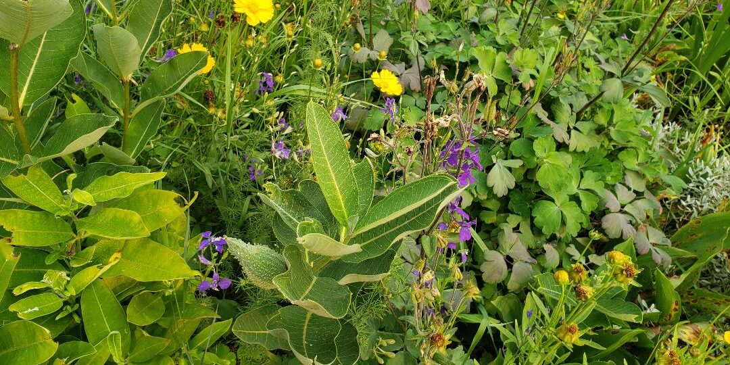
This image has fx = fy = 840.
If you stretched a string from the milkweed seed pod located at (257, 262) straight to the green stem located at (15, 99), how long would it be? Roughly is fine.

about 33 centimetres

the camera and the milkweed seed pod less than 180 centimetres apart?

yes

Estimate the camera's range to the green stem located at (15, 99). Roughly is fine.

about 94 centimetres

